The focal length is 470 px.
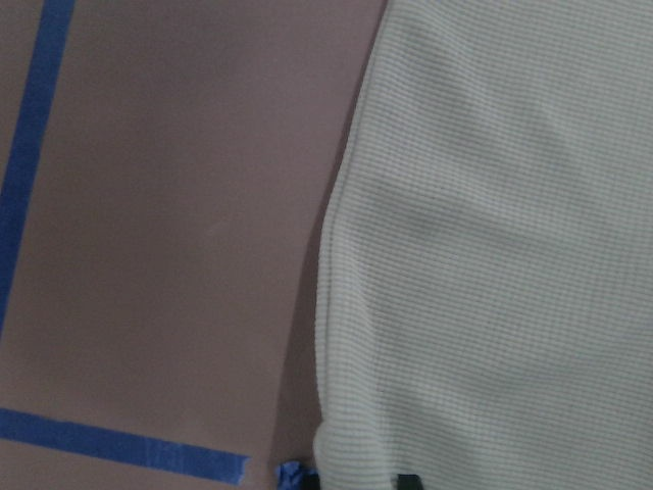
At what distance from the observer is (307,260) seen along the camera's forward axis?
163 millimetres

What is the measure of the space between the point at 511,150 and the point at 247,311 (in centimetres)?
10.8

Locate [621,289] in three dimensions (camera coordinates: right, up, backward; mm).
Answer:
(103, -15, -166)

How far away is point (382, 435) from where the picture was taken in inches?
6.35

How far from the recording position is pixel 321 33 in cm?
16.4

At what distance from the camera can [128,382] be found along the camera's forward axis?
0.16 meters

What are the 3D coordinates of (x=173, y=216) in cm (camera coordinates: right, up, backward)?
(-5.2, 1.1, -16.2)

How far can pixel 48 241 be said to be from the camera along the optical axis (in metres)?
0.16

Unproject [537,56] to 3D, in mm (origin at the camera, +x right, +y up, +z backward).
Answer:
(75, 68, -170)

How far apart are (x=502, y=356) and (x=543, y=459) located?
0.04 m

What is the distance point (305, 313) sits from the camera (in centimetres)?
16.3

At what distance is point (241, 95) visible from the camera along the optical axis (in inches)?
6.43

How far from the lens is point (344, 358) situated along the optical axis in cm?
15.9

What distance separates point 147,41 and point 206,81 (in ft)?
0.08

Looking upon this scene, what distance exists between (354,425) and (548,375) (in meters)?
0.07

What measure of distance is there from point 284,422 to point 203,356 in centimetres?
3.5

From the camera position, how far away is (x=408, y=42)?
0.545 feet

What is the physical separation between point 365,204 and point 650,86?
11.1cm
